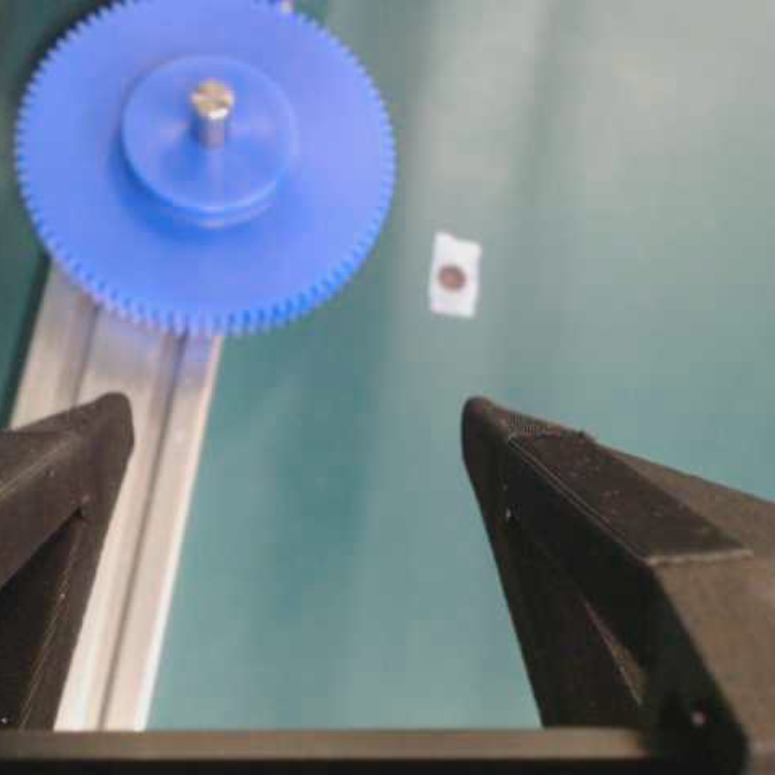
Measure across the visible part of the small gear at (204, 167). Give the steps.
True size ≈ 12.1 cm
Endpoints: (16, 167), (394, 167)
Size in pixels = 394 - 16 = 378 px
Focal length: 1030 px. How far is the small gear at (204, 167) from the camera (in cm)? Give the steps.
Depth = focal length * true size / size in pixels = 1030 * 12.1 / 378 = 33.0 cm
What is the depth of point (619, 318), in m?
0.388
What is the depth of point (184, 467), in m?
0.343
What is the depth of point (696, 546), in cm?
9.9
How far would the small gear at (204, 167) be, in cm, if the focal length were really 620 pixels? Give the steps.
Depth = focal length * true size / size in pixels = 620 * 12.1 / 378 = 19.8 cm
